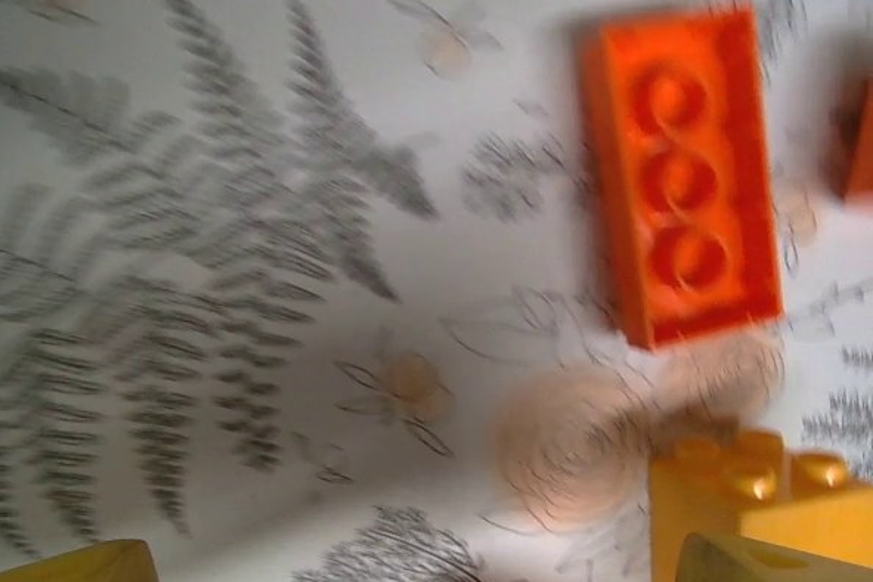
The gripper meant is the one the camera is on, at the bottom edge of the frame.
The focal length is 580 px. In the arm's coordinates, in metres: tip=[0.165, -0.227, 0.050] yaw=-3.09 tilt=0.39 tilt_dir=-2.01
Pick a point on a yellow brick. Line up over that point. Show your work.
Yellow brick: pixel (746, 488)
Spot straight below the gripper: (385, 489)
Gap right in the image ≈ 0.068 m
Gap up in the image ≈ 0.003 m
Image right, in the arm's axes = (cos(yaw), sin(yaw)) = (cos(-3.09), sin(-3.09)) = (-0.999, -0.052)
Image up, in the arm's axes = (-sin(yaw), cos(yaw)) = (0.052, -0.999)
Move = gap right × image right + gap up × image up = 0.068 × (-0.999, -0.052) + 0.003 × (0.052, -0.999) = (-0.068, -0.007) m
New position = tip + move = (0.165, -0.227) + (-0.068, -0.007) = (0.097, -0.234) m
Distance to move = √((-0.068)² + (-0.007)²) = 0.068 m
Already lined up (within 0.02 m)? 0.068 ≥ 0.02, so no
